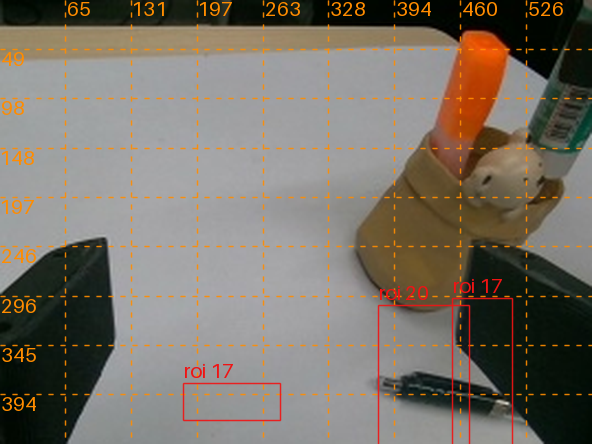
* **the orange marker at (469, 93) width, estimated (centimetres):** 2.0
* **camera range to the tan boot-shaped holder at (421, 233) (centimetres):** 23.4
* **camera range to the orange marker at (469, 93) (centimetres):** 19.9
